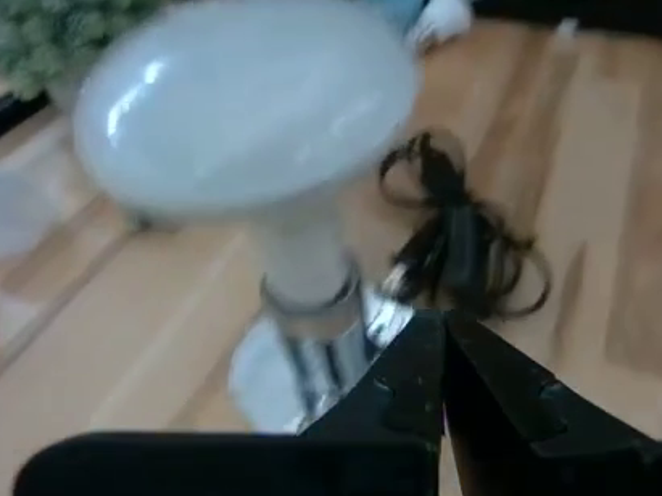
(1) does the camera sit more than 240 mm from the spot at pixel (635, 92)
(yes/no)
Solution: yes
(2) How far away from the viewer does the spot at pixel (561, 255) sit? In mm, please. Use a full sentence.
Solution: From where the picture was taken, the spot at pixel (561, 255) is about 297 mm away.
(3) Can you see whether the spot at pixel (496, 367) or the spot at pixel (593, 186) is farther from the camera? Use a full sentence.
Solution: Looking at the spot at pixel (496, 367) and the spot at pixel (593, 186), the one further back is the spot at pixel (593, 186).
(4) How far into the scene is the spot at pixel (603, 224), counting from the camera? In mm, please. Use a full sentence.
Solution: Looking through the camera, the spot at pixel (603, 224) is about 308 mm away.
(5) Please give distance of the spot at pixel (603, 224) from the spot at pixel (73, 16). In mm, please. Use a full sentence.
Solution: In the real scene, the spot at pixel (603, 224) and the spot at pixel (73, 16) are separated by 384 mm, point to point.
(6) Between the spot at pixel (635, 92) and the spot at pixel (496, 367), how far is it? In mm, please. Use a full sentence.
Solution: The segment joining the spot at pixel (496, 367) and the spot at pixel (635, 92) has a length of 415 mm.
